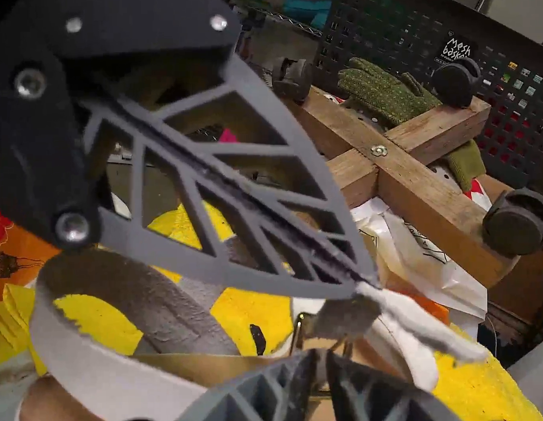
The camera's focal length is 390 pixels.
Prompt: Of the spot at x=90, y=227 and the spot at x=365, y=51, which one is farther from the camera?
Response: the spot at x=365, y=51

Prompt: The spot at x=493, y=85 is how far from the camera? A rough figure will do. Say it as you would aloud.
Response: sixty-one centimetres

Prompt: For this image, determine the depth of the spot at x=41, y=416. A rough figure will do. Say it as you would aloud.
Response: ten centimetres

